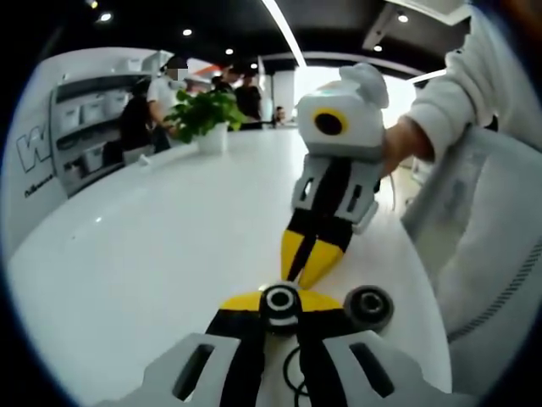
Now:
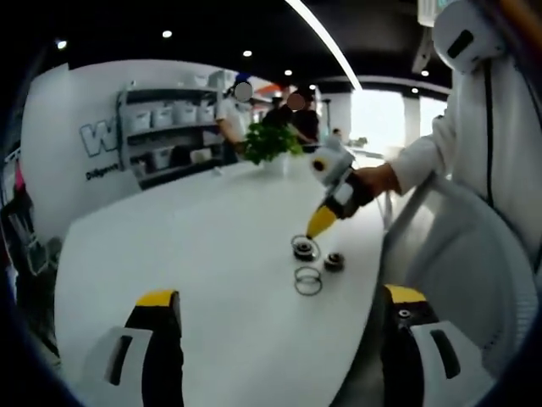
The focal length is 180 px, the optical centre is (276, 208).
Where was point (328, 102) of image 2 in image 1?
[271, 76]
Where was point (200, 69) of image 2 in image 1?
[134, 54]
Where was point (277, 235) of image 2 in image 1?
[215, 259]
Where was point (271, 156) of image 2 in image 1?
[205, 129]
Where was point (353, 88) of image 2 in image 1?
[297, 65]
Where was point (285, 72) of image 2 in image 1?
[226, 51]
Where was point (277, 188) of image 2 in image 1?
[213, 169]
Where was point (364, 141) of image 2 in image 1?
hidden
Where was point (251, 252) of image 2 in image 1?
[164, 314]
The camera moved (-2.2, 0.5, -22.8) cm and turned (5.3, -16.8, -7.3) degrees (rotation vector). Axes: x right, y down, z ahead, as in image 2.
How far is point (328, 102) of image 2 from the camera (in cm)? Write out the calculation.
Same point in image 1: (271, 76)
Lens distortion: too large to triangulate
Estimated depth ≈ 196.9 cm
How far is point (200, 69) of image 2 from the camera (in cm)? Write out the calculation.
Same point in image 1: (134, 54)
Lens distortion: too large to triangulate
Estimated depth ≈ 220.9 cm
